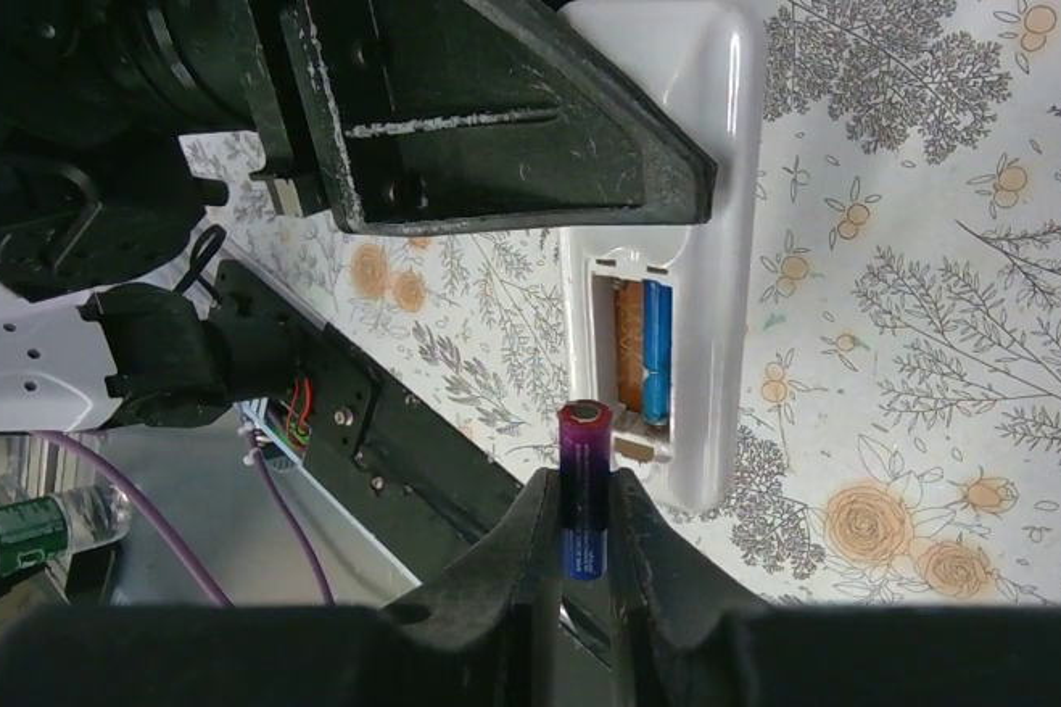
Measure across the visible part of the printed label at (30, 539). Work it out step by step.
True span: about 6.0 cm
Opposite edges: (21, 503), (36, 564)
Span in the image = sqrt((36 - 21)^2 + (564 - 503)^2) = 63 px
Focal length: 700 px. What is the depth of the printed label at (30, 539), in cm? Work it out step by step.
Depth = focal length * true span / span in the image = 700 * 6.0 / 63 = 66.7 cm
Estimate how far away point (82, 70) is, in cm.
18.9
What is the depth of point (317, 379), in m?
0.523
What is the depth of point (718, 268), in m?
0.159
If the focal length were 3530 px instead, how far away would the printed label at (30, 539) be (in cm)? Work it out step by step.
Depth = focal length * true span / span in the image = 3530 * 6.0 / 63 = 336.2 cm
